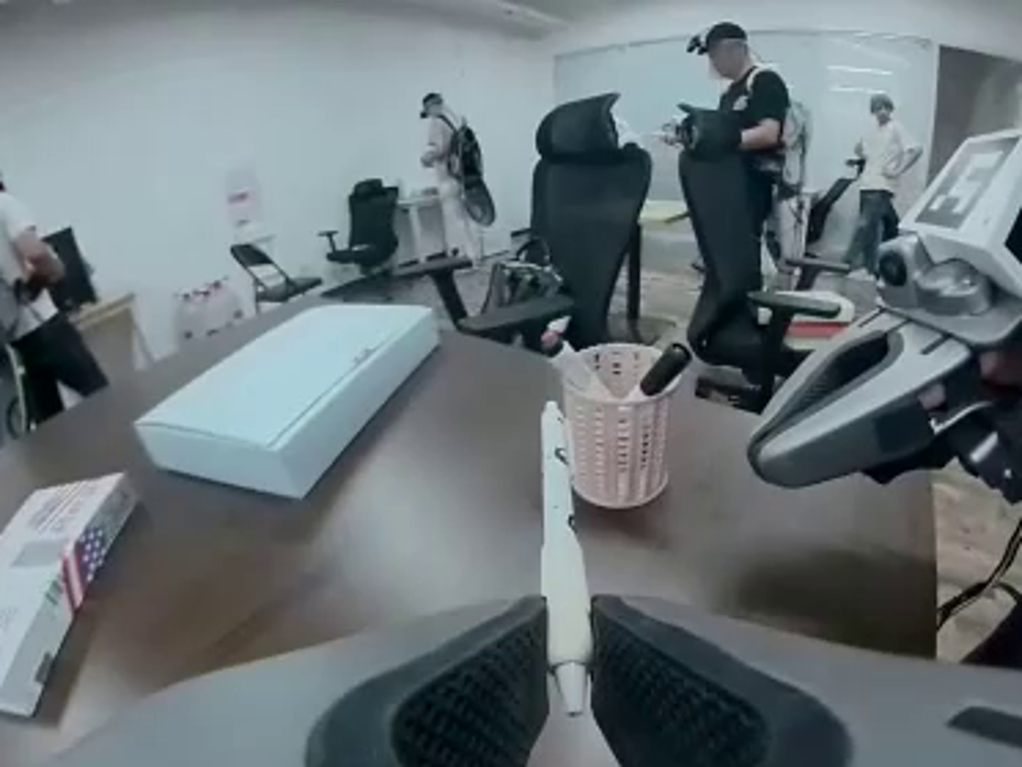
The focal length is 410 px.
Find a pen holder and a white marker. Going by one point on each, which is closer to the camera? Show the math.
Pen holder: pixel (614, 438), depth ≈ 28.2 cm
White marker: pixel (559, 559), depth ≈ 12.9 cm
Comparison: 12.9 < 28.2
Answer: white marker
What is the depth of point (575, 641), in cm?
10.7
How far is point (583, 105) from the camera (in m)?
0.954
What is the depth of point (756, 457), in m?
0.183
